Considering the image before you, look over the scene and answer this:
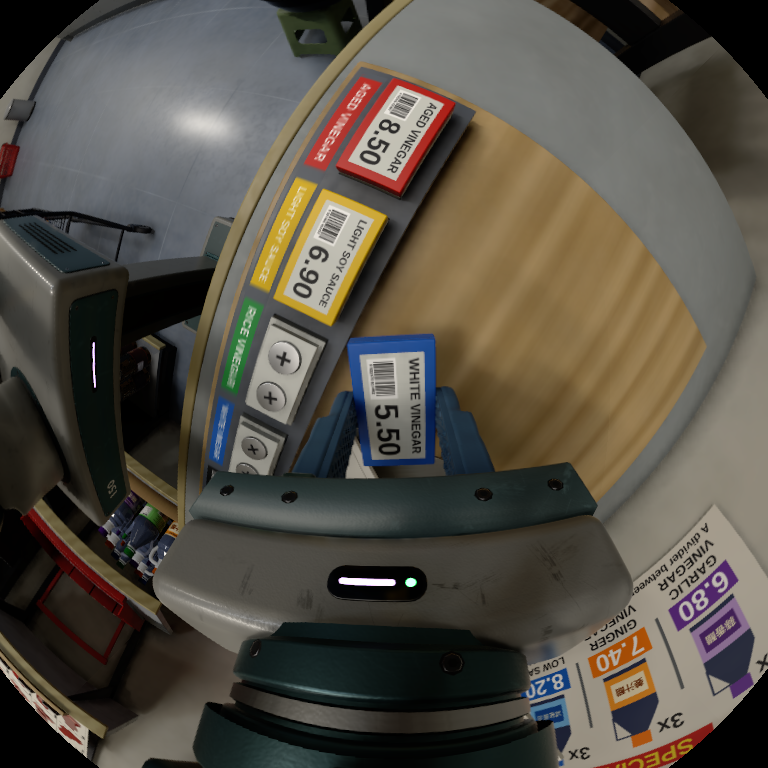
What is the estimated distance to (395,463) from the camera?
170 mm

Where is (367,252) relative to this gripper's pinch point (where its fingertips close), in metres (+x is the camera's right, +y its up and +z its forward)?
(-0.017, 0.090, -0.004)

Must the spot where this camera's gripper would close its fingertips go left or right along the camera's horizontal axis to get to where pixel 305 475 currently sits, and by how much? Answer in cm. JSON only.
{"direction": "left", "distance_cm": 3.3}

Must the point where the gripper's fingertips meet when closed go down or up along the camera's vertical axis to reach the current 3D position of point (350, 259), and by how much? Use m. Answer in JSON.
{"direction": "up", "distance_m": 0.086}

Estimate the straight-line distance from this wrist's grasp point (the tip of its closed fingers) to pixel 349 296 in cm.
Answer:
8.1

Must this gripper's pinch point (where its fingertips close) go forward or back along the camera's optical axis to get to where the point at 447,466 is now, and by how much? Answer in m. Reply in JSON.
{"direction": "back", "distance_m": 0.053}

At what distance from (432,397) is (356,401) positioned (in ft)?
0.13

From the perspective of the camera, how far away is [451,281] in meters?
0.20

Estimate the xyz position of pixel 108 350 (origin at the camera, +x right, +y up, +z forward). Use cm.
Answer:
(-26.5, 3.2, 18.6)

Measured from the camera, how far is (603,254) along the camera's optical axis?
177 millimetres

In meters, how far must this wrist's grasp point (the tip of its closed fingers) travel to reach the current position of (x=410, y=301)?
0.09

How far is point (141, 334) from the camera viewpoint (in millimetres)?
512

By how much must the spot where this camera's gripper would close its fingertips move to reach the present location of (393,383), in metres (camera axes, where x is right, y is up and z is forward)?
(-0.002, 0.012, -0.015)

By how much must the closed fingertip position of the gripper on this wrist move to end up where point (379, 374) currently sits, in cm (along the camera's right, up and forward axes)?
(-0.9, 1.6, -1.7)

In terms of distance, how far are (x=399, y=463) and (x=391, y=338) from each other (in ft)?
0.25

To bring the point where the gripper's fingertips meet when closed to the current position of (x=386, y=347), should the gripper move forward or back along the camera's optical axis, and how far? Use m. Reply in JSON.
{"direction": "back", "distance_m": 0.022}

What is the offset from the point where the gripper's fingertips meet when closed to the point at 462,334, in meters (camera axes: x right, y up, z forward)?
(0.054, 0.050, 0.052)

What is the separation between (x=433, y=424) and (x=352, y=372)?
2.09 inches

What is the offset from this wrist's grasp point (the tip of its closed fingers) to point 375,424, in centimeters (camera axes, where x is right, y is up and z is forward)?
(-1.2, -1.1, -0.4)

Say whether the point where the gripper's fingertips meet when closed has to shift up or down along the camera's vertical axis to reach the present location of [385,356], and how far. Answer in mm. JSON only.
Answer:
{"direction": "up", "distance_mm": 25}
